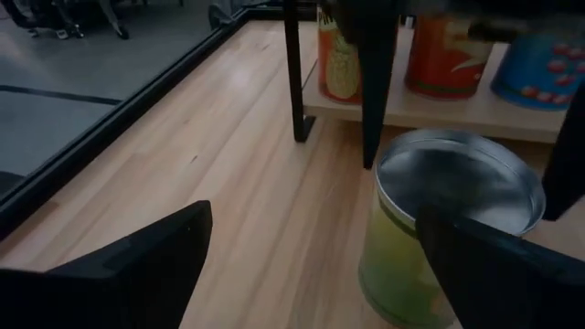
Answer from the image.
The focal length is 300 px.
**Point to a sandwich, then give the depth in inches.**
I don't see the sandwich anywhere in the frame.

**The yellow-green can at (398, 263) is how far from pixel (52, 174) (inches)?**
12.2 in

